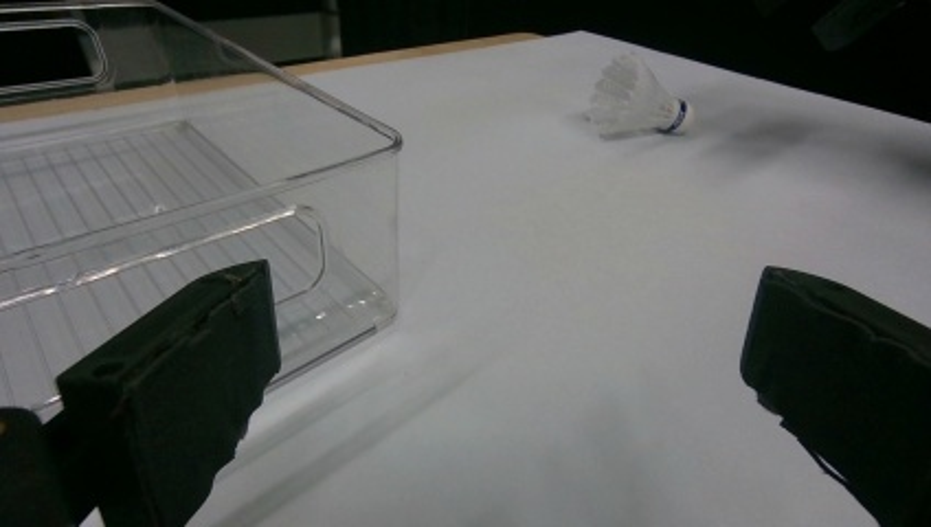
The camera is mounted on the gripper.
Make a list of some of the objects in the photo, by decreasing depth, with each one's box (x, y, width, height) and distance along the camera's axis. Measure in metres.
white shuttlecock: [588, 53, 106, 83]; 0.366 m
clear plastic bin: [0, 2, 402, 415]; 0.297 m

